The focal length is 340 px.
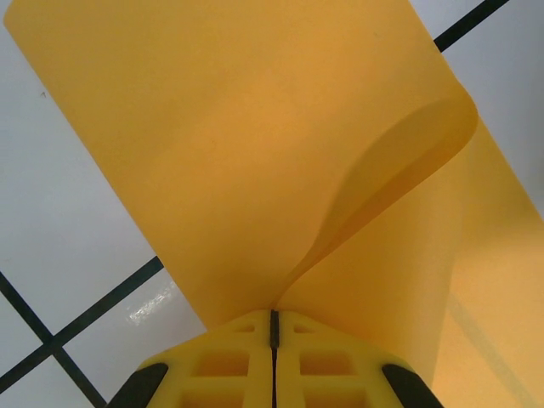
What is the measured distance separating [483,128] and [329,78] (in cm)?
4.4

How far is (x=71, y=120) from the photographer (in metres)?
0.09

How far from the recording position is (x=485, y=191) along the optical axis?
9.1cm

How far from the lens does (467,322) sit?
0.307 feet

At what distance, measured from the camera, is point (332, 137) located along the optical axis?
0.300ft

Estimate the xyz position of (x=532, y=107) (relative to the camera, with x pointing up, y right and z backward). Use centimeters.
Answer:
(2.7, 7.1, -9.0)

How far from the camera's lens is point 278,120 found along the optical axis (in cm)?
9.2

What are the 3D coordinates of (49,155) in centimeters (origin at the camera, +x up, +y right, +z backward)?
(1.5, -6.3, -9.5)

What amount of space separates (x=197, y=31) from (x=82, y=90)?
0.04 meters

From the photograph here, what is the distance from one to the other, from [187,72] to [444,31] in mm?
70

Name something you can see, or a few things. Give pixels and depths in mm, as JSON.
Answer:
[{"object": "sheet", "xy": [255, 127], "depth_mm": 92}]

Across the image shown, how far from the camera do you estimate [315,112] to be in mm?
91

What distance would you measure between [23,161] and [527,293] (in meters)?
0.15

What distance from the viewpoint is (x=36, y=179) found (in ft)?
0.31

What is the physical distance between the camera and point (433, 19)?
0.09 metres
